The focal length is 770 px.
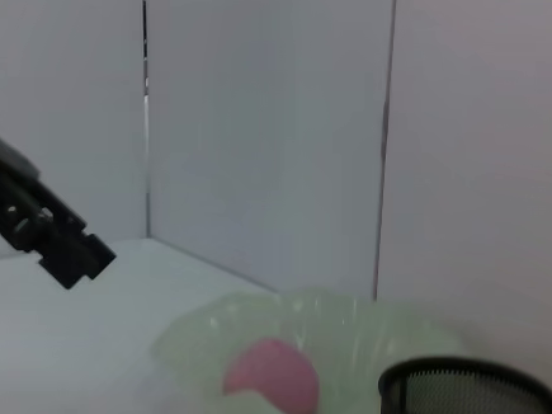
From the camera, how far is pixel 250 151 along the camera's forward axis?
788mm

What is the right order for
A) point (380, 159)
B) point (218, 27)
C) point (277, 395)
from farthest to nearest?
1. point (218, 27)
2. point (380, 159)
3. point (277, 395)

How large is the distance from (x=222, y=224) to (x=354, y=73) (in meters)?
0.267

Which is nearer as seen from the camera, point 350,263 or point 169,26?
point 350,263

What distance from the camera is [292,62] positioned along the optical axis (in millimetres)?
715

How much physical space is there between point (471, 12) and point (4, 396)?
0.435 meters

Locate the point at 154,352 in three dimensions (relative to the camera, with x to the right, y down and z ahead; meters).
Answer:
(-0.092, 0.110, 0.580)

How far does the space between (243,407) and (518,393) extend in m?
0.172

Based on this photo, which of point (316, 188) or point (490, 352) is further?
point (316, 188)

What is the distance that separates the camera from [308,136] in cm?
71.5

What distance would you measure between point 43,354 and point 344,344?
246 millimetres

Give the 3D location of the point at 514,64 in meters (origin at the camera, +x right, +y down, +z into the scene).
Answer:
(0.165, -0.099, 0.539)

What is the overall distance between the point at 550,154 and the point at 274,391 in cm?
24.6

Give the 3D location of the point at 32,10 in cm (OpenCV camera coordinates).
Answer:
(-26.2, -21.1, 82.9)

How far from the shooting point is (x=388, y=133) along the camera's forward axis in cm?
63.8

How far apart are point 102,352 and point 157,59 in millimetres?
392

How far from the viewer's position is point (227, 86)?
79.9 centimetres

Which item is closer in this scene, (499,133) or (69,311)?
(499,133)

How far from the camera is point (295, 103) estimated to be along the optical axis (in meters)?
0.721

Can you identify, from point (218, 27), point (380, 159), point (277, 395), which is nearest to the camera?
point (277, 395)

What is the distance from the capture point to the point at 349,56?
0.657 metres

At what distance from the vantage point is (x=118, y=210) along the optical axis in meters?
0.955

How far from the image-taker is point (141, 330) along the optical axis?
2.254 ft
